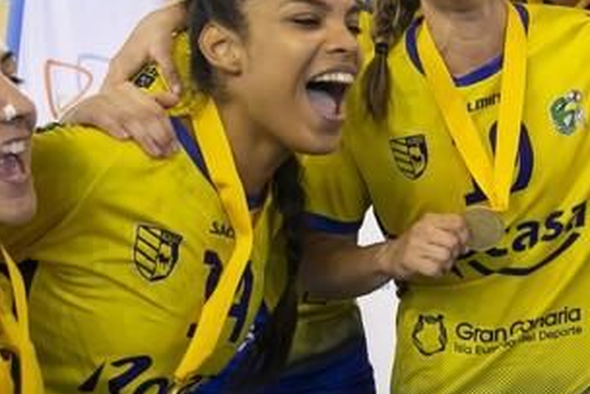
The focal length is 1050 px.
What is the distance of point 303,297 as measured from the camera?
2.53 m

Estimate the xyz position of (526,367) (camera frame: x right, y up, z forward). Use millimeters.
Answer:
(463, -342, 2093)

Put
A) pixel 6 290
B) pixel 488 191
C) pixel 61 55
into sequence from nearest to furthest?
pixel 6 290 < pixel 488 191 < pixel 61 55

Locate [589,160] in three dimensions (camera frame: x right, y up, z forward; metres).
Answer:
(0.61, 0.07, 2.13)

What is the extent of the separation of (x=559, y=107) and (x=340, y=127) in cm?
46

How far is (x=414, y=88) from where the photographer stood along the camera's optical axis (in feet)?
7.29

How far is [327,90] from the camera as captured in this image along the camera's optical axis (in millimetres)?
2113

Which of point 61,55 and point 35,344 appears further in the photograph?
point 61,55

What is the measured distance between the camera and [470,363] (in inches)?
83.9

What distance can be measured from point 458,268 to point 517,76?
0.42m

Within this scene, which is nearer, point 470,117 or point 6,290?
point 6,290

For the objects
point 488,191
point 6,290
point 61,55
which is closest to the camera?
point 6,290

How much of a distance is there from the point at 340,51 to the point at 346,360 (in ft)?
2.93

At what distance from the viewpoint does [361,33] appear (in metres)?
2.45

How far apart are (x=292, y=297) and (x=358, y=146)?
358 millimetres

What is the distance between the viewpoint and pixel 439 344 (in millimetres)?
2181

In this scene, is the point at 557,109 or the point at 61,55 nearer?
the point at 557,109

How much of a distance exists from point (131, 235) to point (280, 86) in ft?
1.29

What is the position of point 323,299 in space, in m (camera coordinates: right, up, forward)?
(0.07, -0.24, 2.52)

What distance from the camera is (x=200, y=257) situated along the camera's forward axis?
1978mm

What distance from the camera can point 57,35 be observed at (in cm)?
399

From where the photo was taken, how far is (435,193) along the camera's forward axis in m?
2.22

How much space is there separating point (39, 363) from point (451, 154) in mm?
893
